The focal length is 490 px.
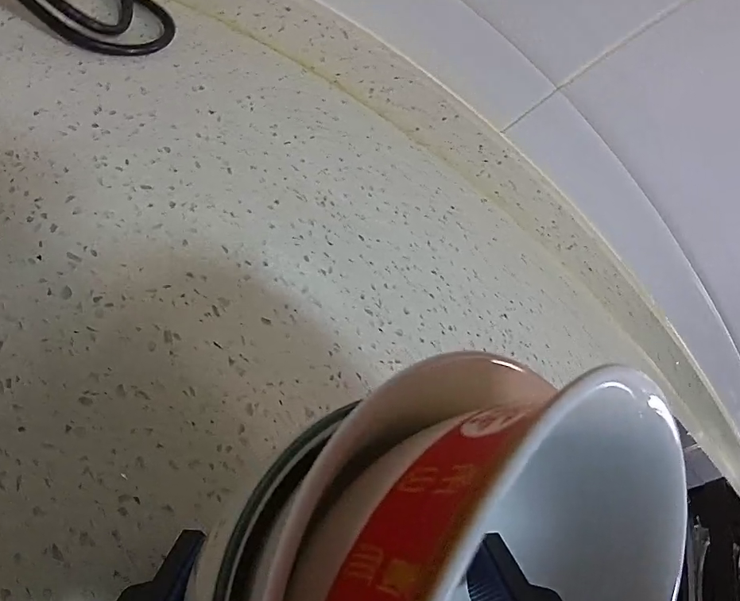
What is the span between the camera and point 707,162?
30.1 cm

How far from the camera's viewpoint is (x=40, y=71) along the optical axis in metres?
0.16

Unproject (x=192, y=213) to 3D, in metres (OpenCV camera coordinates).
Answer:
(-0.063, -0.034, 0.169)

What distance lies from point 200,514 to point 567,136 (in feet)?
1.05

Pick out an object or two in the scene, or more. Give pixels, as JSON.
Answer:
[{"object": "red-banded bowl", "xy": [394, 579]}]

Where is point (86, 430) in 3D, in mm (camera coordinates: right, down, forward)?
(-74, 31, 108)

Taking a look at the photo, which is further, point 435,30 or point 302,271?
point 435,30

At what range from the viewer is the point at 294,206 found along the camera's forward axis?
206 mm

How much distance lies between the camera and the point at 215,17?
254 mm

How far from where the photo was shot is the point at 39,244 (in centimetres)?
12.5

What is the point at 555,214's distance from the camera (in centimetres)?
35.1

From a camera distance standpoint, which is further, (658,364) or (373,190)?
(658,364)

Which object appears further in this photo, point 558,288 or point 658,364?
point 658,364

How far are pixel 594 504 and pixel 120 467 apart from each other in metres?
0.13

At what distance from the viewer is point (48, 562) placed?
8.4 cm

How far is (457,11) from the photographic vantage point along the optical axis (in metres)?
0.26

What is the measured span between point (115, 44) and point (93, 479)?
0.20 meters

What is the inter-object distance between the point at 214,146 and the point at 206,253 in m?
0.06
